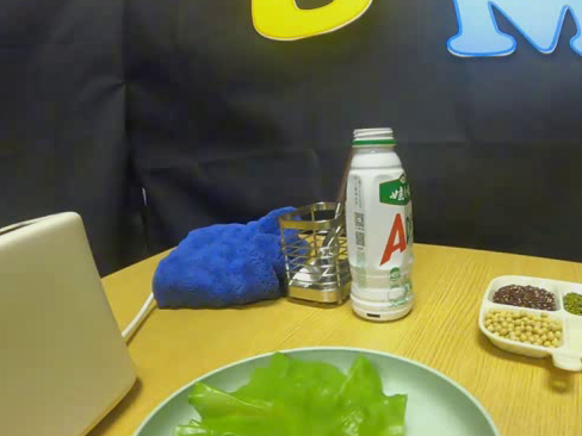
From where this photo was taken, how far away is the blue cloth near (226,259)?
455 millimetres
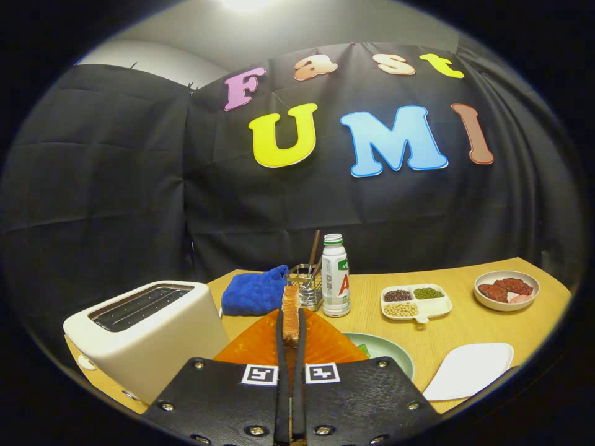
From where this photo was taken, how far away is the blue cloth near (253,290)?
452 millimetres
